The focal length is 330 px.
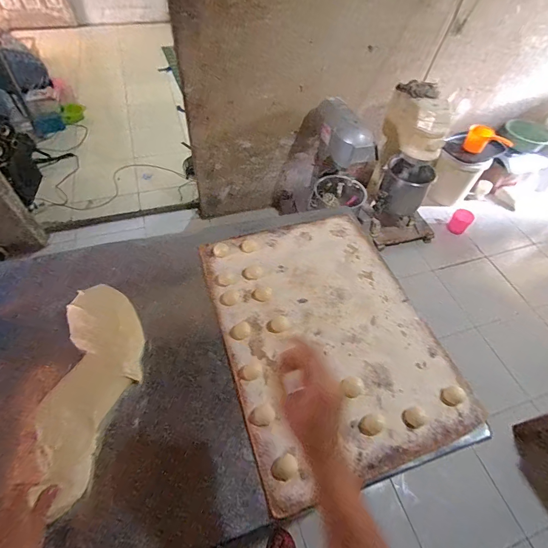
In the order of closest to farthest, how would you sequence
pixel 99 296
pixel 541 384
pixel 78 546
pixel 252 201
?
pixel 78 546 → pixel 99 296 → pixel 541 384 → pixel 252 201

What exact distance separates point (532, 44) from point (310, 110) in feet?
4.403

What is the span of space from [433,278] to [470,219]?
0.446m

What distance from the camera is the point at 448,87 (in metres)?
1.896

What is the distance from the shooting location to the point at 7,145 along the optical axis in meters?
1.919

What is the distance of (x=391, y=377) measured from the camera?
0.633m

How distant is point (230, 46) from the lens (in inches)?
59.24

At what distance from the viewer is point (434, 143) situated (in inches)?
63.19

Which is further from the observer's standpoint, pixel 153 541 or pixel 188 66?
pixel 188 66

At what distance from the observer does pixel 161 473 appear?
534 millimetres

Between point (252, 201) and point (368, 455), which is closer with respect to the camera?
point (368, 455)

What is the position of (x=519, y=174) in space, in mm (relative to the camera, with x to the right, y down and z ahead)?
(1697, -688, 2281)

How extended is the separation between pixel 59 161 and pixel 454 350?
109.05 inches

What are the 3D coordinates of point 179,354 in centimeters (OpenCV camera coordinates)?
(-18.6, 15.7, 64.7)

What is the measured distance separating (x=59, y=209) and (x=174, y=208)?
0.669 metres

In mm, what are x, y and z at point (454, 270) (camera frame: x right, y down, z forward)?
(1109, -22, 2027)

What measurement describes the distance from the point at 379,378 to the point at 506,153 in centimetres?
221.6

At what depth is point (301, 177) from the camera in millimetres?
2037

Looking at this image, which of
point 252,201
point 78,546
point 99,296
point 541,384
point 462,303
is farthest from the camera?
point 252,201

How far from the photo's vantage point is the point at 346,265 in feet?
2.613

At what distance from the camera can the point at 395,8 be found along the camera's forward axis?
1.608 meters

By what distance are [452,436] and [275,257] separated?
1.629ft

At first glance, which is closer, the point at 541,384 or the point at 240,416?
the point at 240,416
